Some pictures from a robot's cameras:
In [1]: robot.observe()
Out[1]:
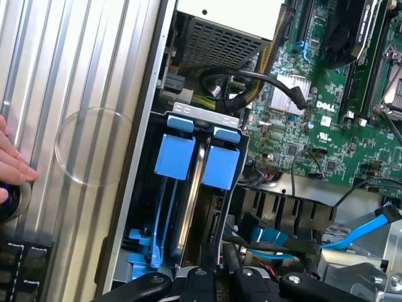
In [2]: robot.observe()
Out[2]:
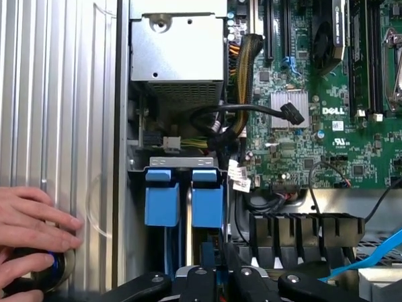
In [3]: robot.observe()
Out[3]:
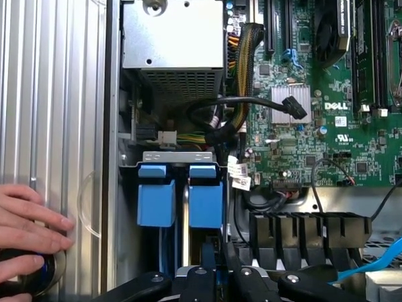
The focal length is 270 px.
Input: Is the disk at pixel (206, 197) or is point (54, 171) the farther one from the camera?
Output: Point (54, 171)
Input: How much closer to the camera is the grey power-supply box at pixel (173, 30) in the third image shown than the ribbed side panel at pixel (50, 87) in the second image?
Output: 19.0 centimeters
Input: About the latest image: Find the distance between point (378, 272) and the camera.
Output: 22.1 centimeters
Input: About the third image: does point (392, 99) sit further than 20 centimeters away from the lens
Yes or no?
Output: Yes
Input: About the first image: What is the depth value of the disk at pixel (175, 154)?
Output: 16.8 centimeters
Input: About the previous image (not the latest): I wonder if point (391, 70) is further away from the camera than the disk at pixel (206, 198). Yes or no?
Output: Yes
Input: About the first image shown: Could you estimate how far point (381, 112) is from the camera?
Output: 34.1 centimeters
